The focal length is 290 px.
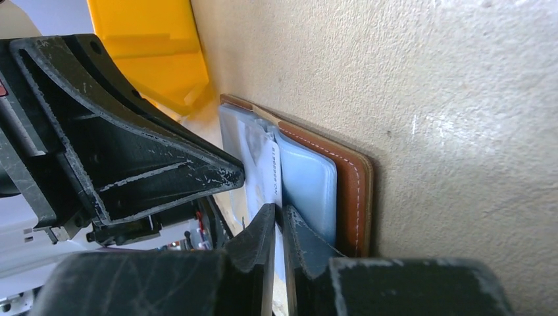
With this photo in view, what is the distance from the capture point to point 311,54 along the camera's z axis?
0.351ft

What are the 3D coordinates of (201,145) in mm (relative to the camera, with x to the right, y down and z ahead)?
(-49, -10, 171)

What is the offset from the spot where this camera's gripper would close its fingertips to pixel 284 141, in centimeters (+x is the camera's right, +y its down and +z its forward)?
(0.2, -3.5, -2.3)

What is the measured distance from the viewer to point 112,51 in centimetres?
20.8

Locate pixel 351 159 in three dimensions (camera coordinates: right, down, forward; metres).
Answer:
(0.021, -0.001, 0.091)

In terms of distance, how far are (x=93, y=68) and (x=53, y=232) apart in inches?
3.47

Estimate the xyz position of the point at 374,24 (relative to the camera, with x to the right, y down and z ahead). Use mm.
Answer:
(25, -38, 78)

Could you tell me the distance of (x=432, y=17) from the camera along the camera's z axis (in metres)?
0.063

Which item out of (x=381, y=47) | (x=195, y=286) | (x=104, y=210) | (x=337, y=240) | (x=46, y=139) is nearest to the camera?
(x=195, y=286)

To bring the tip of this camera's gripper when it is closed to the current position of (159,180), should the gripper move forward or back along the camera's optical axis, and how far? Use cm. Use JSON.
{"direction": "forward", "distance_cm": 2.1}

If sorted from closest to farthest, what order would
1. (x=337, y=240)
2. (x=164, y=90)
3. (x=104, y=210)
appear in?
1. (x=337, y=240)
2. (x=104, y=210)
3. (x=164, y=90)

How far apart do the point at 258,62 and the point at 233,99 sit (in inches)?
1.81

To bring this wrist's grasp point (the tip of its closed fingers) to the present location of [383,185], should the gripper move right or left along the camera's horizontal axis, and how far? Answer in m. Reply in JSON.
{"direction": "right", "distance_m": 0.033}

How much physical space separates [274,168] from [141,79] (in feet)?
0.491

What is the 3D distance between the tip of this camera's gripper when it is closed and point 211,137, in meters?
0.175

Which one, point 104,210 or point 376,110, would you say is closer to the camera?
point 376,110

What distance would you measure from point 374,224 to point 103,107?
0.447ft

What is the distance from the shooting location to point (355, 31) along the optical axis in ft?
0.277

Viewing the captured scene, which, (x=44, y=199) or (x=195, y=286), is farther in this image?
(x=44, y=199)

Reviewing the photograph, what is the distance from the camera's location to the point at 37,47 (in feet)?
0.405

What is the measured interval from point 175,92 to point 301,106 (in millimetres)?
155

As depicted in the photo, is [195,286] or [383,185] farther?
[383,185]

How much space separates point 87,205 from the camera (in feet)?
0.520

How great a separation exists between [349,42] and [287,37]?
40 millimetres

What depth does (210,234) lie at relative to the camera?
39.7 cm

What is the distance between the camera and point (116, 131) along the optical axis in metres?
0.153

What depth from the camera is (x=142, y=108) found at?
0.165m
